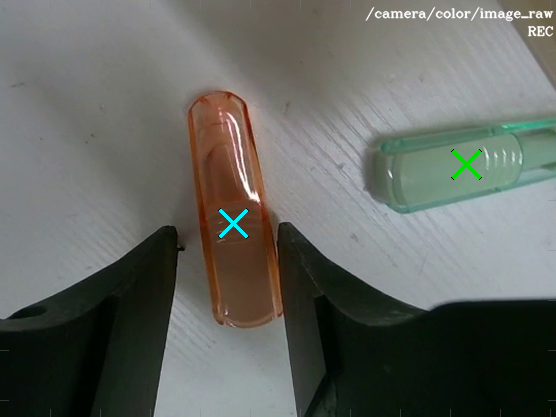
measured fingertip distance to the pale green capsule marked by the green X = 3 in
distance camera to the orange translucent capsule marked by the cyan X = 6 in
